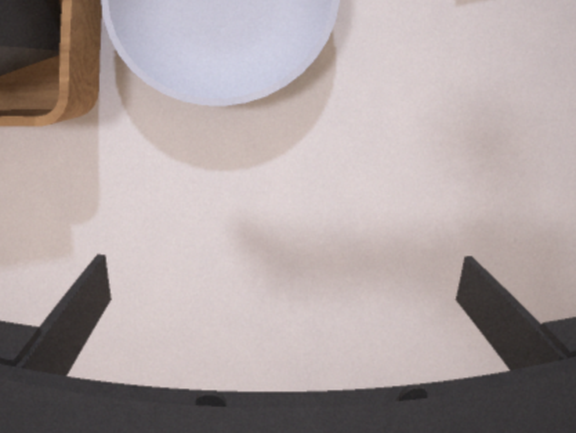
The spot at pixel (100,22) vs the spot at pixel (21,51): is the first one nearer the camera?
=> no
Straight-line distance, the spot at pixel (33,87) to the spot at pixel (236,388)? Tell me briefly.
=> They're about 19.5 cm apart.
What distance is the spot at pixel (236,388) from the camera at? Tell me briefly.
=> Somewhere near 23.7 cm.
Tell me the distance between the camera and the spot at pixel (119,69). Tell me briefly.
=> 17.8 cm, roughly.
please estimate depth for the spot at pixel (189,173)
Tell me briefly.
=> Roughly 19.6 cm.
